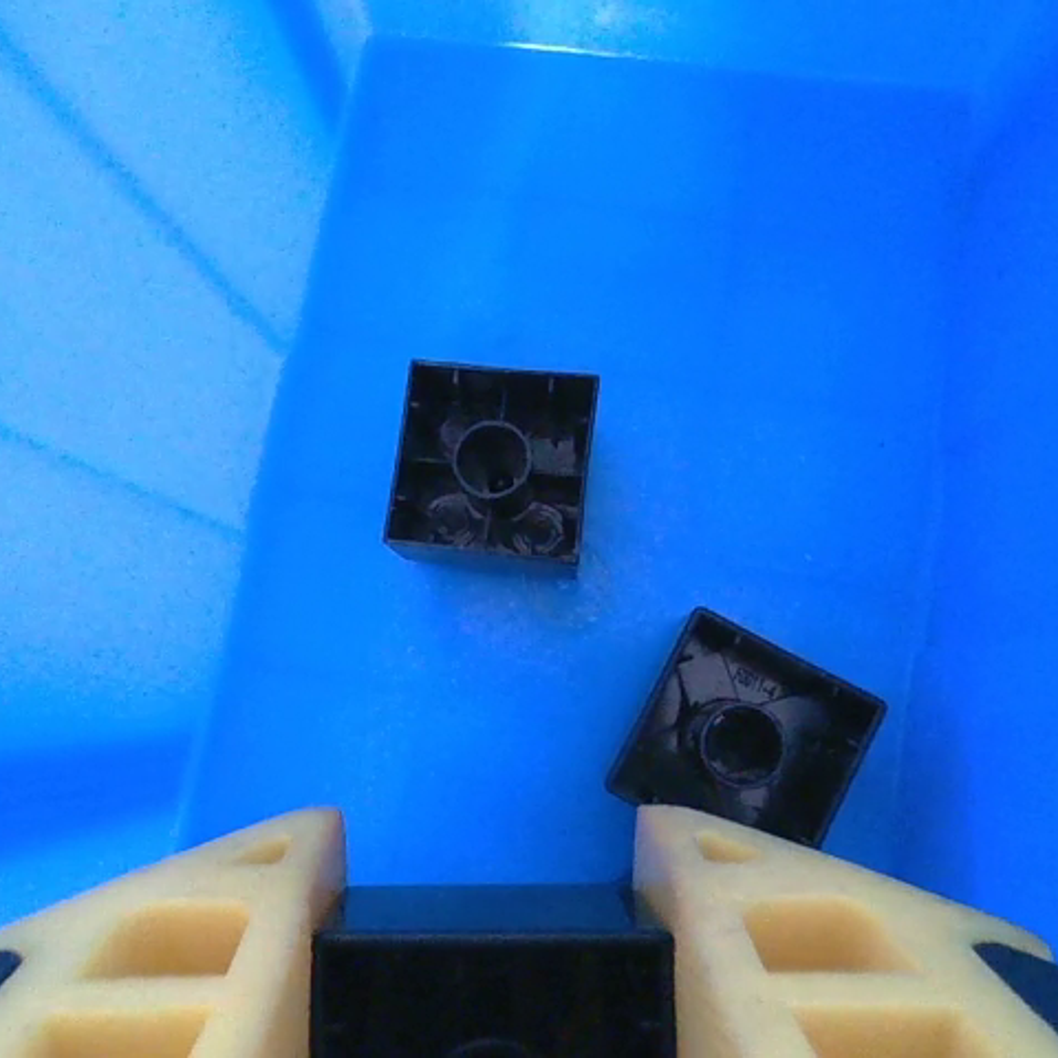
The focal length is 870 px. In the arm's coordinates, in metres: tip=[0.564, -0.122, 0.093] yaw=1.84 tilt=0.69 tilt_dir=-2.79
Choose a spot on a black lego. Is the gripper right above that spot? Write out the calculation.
Black lego: pixel (492, 959)
Where the gripper would land: (490, 859)
Error right in the picture ≈ 0.002 m
Error up in the picture ≈ -0.006 m
Picture right, in the arm's axes = (cos(yaw), sin(yaw)) = (cos(1.84), sin(1.84)) = (-0.266, 0.964)
Picture up, in the arm's axes = (-sin(yaw), cos(yaw)) = (-0.964, -0.266)
Move = error right · picture right + error up · picture up = 0.002 · (-0.266, 0.964) + (-0.006) · (-0.964, -0.266) = (0.005, 0.004) m
New position = tip + move = (0.564, -0.122) + (0.005, 0.004) = (0.569, -0.118) m
Length of the move = √(0.005² + 0.004²) = 0.006 m
Lined up (within 0.02 m)? 0.006 < 0.02, so yes
